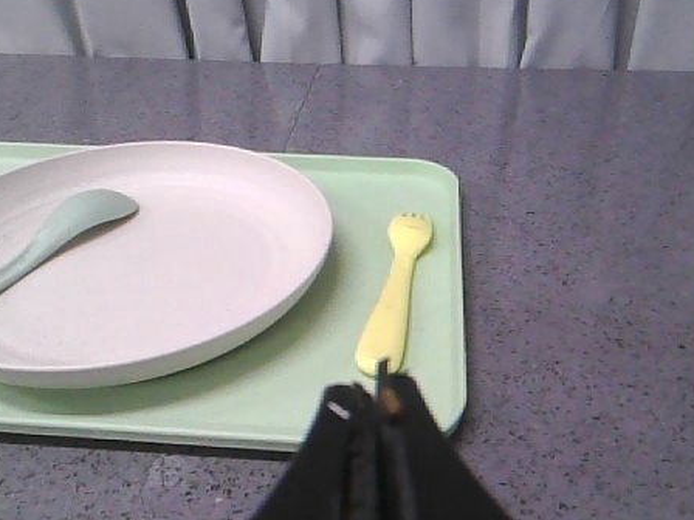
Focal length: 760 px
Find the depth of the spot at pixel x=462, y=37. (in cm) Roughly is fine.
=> approximately 73 cm
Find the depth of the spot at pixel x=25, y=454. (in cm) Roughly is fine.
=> approximately 33 cm
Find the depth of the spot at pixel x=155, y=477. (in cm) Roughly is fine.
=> approximately 31 cm
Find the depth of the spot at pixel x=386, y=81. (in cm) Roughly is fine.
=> approximately 70 cm
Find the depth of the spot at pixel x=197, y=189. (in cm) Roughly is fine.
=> approximately 50 cm
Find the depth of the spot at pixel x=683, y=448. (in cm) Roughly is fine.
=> approximately 32 cm
